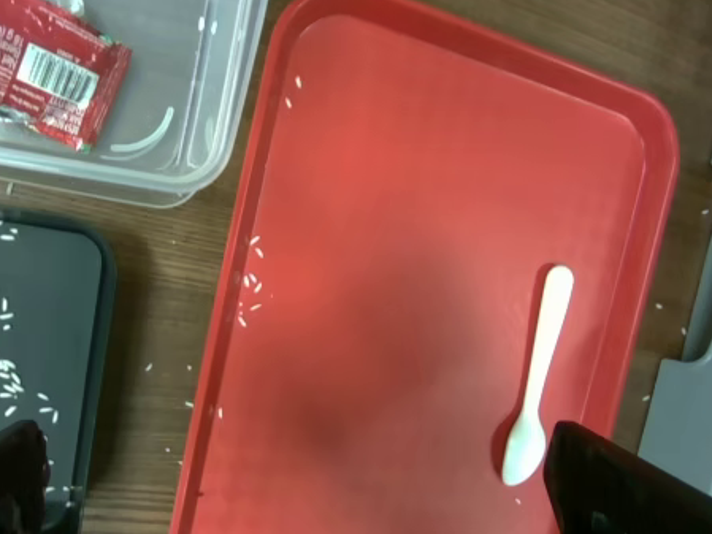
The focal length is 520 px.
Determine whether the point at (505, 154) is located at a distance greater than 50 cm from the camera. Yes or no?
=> No
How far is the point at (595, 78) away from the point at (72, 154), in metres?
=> That's roughly 0.324 m.
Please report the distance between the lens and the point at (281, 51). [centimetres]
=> About 27.4 cm.
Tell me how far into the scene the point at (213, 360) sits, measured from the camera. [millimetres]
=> Depth: 283 mm.
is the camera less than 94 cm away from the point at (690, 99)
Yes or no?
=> Yes
